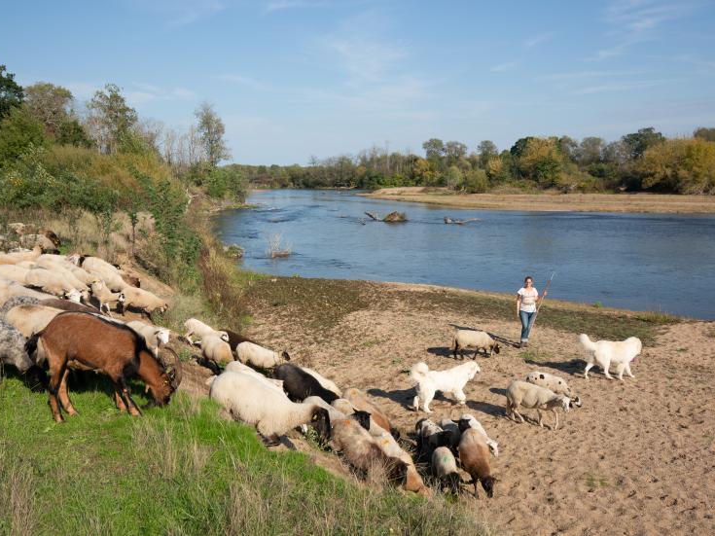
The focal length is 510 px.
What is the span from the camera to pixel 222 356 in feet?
34.0

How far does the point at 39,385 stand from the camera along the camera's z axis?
257 inches

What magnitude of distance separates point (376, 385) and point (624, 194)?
236 ft

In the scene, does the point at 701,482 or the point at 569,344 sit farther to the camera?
the point at 569,344

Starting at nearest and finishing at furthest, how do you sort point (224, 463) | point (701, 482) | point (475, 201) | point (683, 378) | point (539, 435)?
point (224, 463) < point (701, 482) < point (539, 435) < point (683, 378) < point (475, 201)

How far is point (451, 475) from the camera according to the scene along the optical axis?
6930 millimetres

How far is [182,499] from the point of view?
4767 millimetres

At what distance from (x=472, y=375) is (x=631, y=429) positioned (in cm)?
283

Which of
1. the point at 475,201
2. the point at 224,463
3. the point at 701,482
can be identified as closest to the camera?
the point at 224,463

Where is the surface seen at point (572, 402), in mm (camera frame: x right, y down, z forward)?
(4111, 2571, 9774)

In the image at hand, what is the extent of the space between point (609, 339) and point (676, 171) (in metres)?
65.1

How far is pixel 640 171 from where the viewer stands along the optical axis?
236 feet

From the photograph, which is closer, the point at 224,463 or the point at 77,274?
the point at 224,463

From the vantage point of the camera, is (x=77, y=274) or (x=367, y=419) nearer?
(x=367, y=419)

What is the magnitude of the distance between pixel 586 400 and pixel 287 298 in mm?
11776

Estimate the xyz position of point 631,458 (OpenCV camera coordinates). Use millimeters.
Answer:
(4156, 2892, 7759)

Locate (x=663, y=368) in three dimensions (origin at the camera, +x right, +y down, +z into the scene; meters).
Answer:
(7.15, 2.34, 11.96)

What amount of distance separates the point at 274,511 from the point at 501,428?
5.54m

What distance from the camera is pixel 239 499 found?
14.7 ft

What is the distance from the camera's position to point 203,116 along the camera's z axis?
66.1 m

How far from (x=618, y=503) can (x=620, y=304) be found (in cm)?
1692

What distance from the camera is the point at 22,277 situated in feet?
37.5

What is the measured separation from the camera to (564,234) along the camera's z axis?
42.5m
